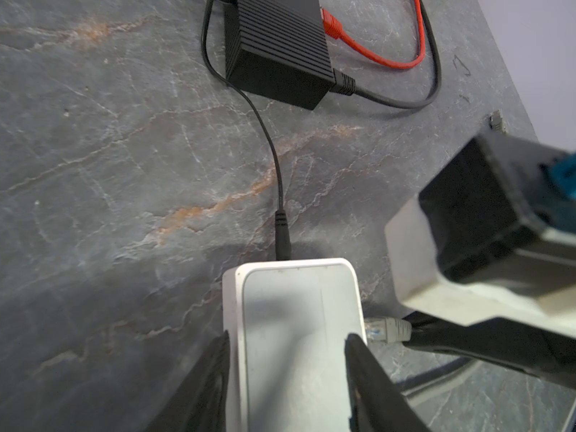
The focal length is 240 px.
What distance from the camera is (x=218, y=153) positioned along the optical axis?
0.138 m

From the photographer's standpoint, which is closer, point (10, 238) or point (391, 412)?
point (391, 412)

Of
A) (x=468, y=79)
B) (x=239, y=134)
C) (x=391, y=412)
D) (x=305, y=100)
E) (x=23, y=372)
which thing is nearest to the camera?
(x=391, y=412)

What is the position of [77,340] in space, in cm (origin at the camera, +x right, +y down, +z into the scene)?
(-8.0, 4.4, 9.1)

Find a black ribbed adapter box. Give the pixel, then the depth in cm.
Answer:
(276,49), 14.3 cm

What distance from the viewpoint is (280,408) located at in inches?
3.88

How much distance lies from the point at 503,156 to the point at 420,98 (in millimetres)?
263

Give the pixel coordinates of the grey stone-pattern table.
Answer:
(81, 168)

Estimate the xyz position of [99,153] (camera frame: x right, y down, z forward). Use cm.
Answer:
(-8.7, -2.7, 10.9)

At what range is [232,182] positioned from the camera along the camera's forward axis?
13.8 cm

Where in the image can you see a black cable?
(437, 75)

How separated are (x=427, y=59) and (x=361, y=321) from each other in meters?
0.333

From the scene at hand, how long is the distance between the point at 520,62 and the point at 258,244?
67.8 centimetres

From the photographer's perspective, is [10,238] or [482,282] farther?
[10,238]

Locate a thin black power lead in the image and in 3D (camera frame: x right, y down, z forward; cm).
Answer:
[282, 239], at (-0.3, 1.2, 13.5)

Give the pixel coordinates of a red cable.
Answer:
[373,56]

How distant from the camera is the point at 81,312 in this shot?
0.093m

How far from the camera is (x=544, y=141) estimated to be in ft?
1.584

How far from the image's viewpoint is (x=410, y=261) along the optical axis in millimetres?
77

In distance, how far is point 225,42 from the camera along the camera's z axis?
0.517 ft

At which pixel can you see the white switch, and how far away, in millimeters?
(298, 299), 115 millimeters

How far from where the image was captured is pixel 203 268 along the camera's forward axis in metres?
0.119

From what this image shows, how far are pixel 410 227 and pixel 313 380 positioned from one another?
0.248 ft
